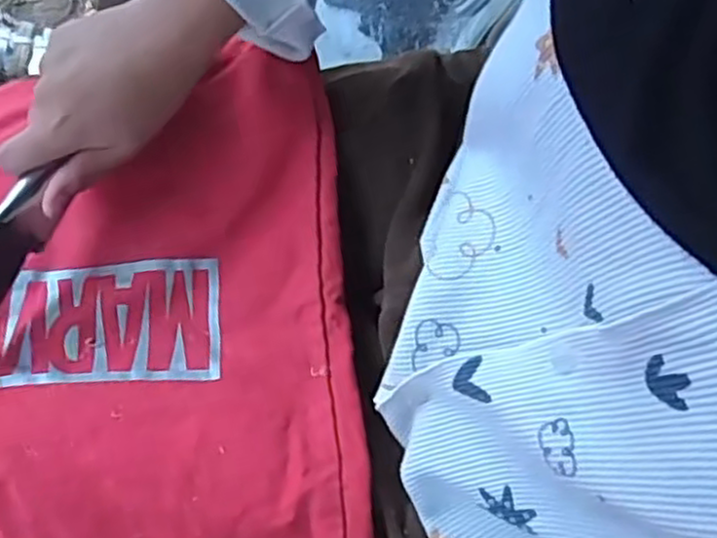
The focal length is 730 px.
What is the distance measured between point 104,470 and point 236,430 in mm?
75

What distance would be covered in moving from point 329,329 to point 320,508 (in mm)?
99

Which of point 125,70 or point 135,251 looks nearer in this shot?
point 125,70

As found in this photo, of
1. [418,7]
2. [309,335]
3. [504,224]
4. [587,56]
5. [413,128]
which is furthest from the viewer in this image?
[418,7]

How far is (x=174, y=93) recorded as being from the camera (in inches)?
15.70

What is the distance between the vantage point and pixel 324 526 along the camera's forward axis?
37.4 centimetres

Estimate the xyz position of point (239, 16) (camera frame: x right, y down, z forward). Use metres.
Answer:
(-0.067, -0.137, 0.396)

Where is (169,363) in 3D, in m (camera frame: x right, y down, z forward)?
(-0.111, 0.055, 0.411)

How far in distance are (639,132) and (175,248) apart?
273mm

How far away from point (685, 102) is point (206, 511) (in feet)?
0.925

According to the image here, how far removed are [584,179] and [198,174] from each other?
24.0 cm

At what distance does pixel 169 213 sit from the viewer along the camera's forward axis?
440mm

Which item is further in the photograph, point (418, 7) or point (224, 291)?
point (418, 7)

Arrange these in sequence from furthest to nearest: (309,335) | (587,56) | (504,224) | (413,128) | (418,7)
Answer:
1. (418,7)
2. (413,128)
3. (309,335)
4. (504,224)
5. (587,56)

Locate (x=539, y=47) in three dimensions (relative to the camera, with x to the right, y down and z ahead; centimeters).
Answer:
(6.6, -8.5, 30.4)

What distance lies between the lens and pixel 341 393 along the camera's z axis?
401 mm

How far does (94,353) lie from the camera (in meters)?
0.409

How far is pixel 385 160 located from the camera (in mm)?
465

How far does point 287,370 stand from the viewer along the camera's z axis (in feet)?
1.342

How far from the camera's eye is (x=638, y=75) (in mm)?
257

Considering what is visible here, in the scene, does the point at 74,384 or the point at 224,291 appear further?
the point at 224,291

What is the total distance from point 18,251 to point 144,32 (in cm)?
14.6

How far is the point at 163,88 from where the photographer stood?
0.394m
